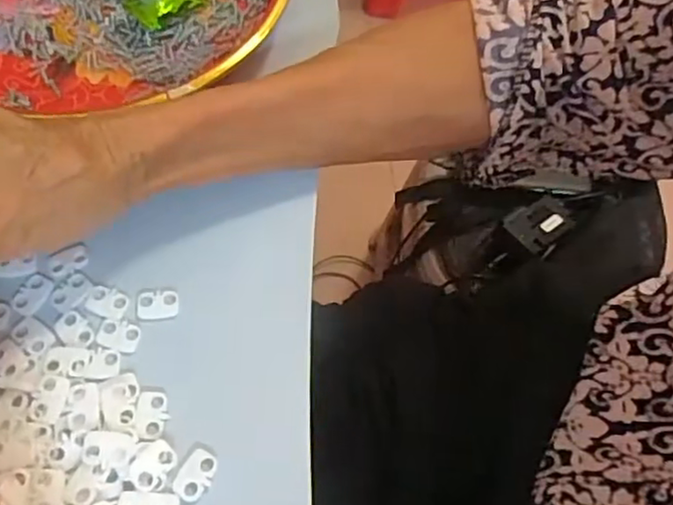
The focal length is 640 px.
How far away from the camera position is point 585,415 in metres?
0.354

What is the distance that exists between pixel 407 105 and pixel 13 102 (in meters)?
0.197

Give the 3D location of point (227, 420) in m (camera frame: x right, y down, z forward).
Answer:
(-0.044, 0.067, 0.255)

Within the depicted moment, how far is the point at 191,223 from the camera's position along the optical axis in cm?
29.0

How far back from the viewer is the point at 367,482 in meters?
0.406

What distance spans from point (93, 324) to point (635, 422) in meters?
0.269

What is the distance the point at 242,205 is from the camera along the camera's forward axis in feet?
0.980

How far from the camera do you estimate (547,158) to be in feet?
1.133

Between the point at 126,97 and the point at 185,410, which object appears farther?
the point at 126,97

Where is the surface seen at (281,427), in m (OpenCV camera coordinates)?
(-0.023, 0.069, 0.259)

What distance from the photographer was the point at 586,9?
0.952 feet

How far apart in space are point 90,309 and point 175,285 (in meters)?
0.038

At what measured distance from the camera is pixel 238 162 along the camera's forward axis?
0.273 meters

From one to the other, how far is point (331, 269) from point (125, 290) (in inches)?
33.08

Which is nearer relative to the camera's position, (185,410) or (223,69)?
(185,410)

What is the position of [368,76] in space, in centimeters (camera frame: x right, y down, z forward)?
(1.3, -7.9, 28.4)

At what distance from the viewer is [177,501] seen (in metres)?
0.236

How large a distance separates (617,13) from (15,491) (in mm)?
306

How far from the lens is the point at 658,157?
1.018ft

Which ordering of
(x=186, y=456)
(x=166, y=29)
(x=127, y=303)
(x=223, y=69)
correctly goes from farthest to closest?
1. (x=166, y=29)
2. (x=223, y=69)
3. (x=127, y=303)
4. (x=186, y=456)

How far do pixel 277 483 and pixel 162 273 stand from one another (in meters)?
0.100

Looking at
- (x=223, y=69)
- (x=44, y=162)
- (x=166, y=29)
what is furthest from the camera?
(x=166, y=29)
